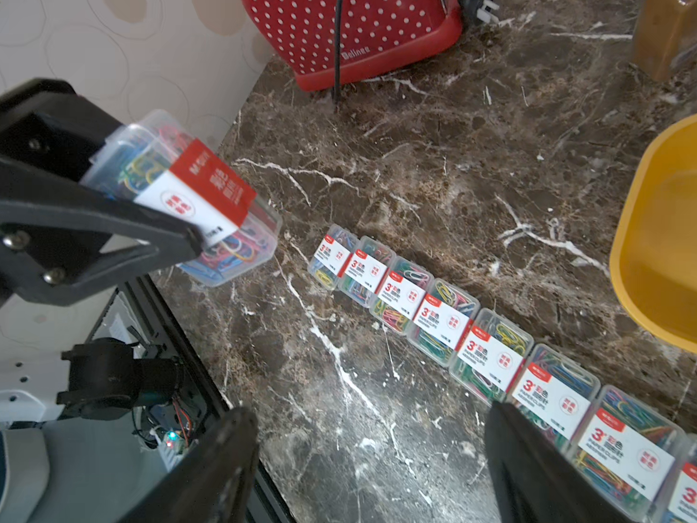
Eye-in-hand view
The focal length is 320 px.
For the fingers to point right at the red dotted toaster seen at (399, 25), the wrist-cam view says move up.
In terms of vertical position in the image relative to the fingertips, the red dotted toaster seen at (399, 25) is further up.
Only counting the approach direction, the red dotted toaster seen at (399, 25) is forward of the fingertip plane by 41.3 centimeters.
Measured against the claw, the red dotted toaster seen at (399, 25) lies right.
